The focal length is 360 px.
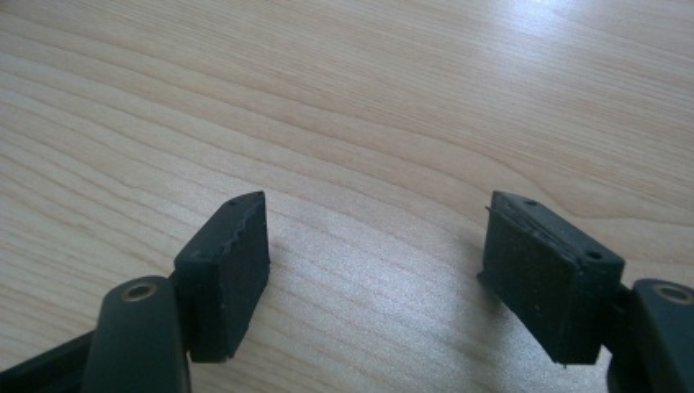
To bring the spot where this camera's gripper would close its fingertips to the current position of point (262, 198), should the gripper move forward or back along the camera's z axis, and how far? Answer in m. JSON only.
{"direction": "back", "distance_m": 0.024}

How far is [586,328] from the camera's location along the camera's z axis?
0.064 metres

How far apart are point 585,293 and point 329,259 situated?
0.066 m

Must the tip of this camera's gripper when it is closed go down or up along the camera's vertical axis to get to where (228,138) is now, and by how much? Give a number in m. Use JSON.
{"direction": "up", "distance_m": 0.028}

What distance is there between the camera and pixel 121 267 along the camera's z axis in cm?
10.7

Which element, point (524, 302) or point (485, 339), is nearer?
point (524, 302)

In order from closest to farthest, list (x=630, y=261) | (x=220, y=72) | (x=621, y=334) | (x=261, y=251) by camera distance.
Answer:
(x=621, y=334), (x=261, y=251), (x=630, y=261), (x=220, y=72)

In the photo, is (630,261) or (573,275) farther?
(630,261)

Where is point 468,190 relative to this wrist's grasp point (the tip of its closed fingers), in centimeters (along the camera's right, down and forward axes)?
(3.2, -0.8, 0.7)

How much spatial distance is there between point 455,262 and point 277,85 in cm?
9.7

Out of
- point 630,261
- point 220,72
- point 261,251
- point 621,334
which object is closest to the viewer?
point 621,334

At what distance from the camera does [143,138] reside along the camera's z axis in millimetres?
132

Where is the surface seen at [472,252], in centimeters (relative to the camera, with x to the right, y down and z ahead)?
(3.8, 1.7, 10.8)

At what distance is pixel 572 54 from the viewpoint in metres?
0.153

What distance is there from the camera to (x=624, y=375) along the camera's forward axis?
61 millimetres

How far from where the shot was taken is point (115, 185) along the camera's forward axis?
121 mm

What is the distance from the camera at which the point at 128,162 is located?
4.96 inches

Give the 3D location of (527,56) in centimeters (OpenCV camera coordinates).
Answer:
(7.8, -6.0, 15.2)

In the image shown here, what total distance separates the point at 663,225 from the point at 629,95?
0.189 ft

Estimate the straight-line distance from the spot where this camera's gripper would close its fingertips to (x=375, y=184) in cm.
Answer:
1.4

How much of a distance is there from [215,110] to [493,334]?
123 mm

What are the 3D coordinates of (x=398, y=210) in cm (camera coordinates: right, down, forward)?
(1.7, 0.5, 11.6)

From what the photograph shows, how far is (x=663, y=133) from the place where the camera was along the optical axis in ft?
0.429

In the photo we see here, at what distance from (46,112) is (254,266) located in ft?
0.401

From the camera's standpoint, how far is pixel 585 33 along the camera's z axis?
0.159 metres

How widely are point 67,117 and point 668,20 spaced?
0.862 ft

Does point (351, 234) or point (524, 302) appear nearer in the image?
point (524, 302)
